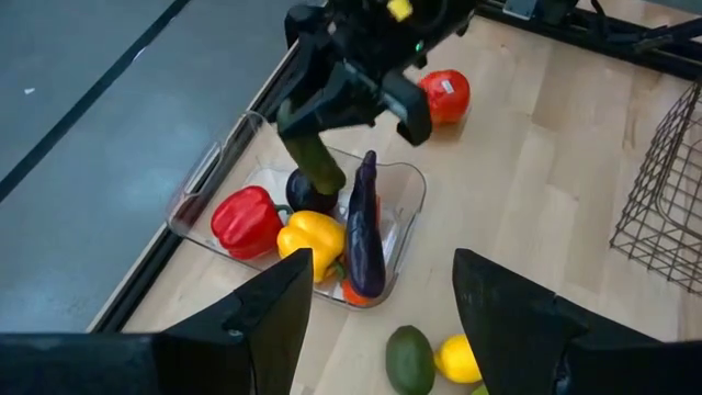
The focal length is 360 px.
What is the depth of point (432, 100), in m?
0.513
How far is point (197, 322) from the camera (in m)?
0.061
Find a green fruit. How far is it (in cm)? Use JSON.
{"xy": [408, 349], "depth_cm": 37.4}
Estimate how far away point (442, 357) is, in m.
0.382
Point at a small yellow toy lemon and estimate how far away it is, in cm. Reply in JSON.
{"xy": [454, 358], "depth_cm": 37.3}
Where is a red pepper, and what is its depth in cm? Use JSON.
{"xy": [247, 224], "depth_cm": 41.1}
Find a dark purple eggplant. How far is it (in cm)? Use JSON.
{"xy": [364, 257], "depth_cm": 37.5}
